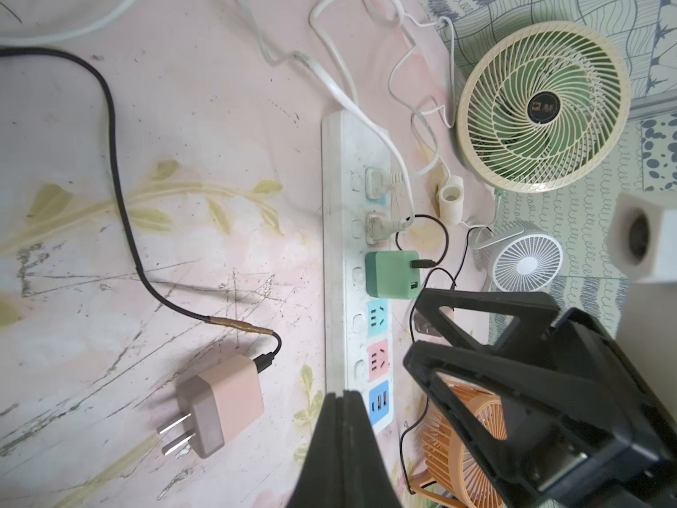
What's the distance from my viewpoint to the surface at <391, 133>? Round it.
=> approx. 14 inches
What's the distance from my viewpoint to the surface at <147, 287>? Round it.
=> approx. 7 inches
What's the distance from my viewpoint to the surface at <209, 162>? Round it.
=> approx. 8 inches
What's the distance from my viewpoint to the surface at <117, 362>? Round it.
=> approx. 7 inches
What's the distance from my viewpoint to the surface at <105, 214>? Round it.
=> approx. 6 inches
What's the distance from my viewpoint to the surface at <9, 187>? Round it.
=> approx. 5 inches
